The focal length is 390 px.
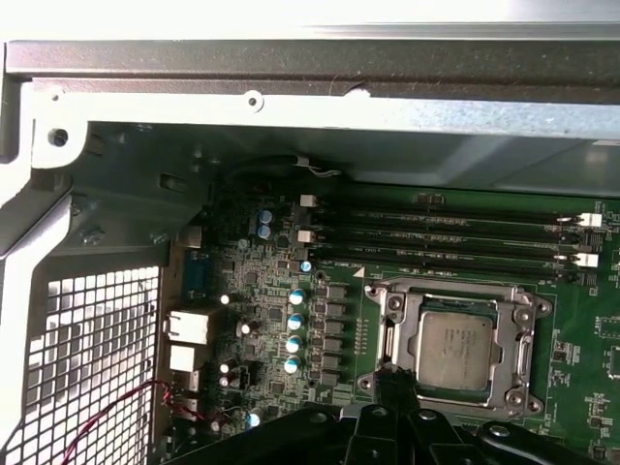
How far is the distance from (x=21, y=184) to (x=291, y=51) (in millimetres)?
75

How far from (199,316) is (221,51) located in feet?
0.520

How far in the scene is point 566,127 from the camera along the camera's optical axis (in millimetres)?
74

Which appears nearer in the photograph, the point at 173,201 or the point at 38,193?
the point at 38,193

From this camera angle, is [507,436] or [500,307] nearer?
[507,436]

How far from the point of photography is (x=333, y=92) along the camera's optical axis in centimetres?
8.1

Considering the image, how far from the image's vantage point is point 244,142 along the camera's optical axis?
161 millimetres

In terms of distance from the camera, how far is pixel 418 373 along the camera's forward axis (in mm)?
215

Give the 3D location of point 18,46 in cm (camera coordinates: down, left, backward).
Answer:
(-4.7, 7.0, -9.2)

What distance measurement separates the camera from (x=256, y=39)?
8.3 centimetres

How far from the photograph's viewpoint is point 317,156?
7.44 inches

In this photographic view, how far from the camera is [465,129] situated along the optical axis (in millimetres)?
77

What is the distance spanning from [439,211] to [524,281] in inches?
2.39

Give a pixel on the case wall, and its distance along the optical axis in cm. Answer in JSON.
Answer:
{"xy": [292, 97], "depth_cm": 8.3}

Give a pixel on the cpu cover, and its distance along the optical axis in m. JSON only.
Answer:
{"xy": [523, 339], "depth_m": 0.207}

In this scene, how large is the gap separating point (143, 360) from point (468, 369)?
17.5cm

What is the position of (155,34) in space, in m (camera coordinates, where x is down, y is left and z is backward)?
(-0.047, 0.035, -0.086)

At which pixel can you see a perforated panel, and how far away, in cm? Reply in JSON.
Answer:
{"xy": [88, 350], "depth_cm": 15.9}

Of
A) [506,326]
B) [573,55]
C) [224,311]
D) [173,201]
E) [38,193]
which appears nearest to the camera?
[573,55]

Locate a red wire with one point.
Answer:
(95, 418)

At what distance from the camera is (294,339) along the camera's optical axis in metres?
0.229
